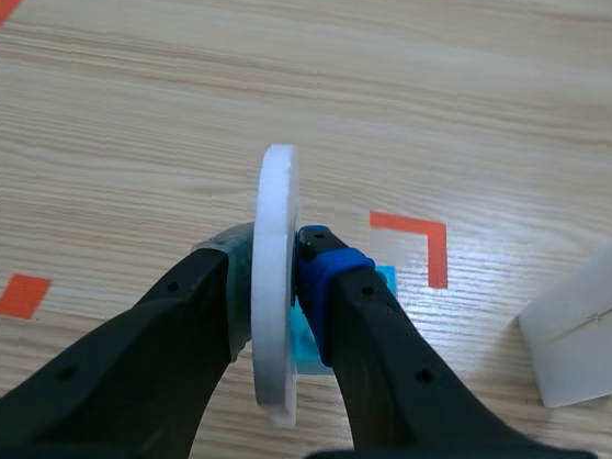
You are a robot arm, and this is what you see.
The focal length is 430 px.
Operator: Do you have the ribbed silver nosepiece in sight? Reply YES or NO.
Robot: NO
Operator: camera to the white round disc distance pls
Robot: Roughly 9.3 cm.
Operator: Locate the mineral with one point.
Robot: I can't find the mineral in this picture.
